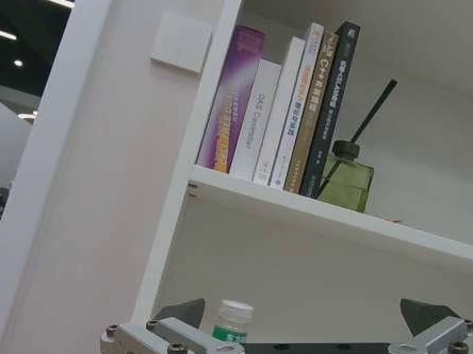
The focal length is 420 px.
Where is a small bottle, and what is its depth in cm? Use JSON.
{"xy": [233, 321], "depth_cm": 48.3}
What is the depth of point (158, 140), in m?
0.704
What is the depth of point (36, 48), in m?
4.666
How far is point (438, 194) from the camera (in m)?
0.797
